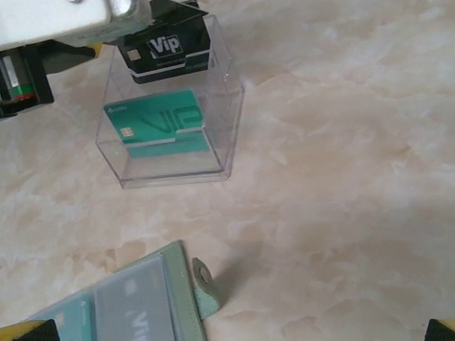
(1) If the photo were flipped upside down, which of the grey card located at (137, 331) or the teal card located at (164, 125) would end up nearer the top edge?
(A) the teal card
(B) the grey card
Solution: (B) the grey card
(2) Poking the card holder located at (76, 340) so it moves toward the image's vertical centre line: left or right side?
(A) right
(B) left
Solution: (B) left
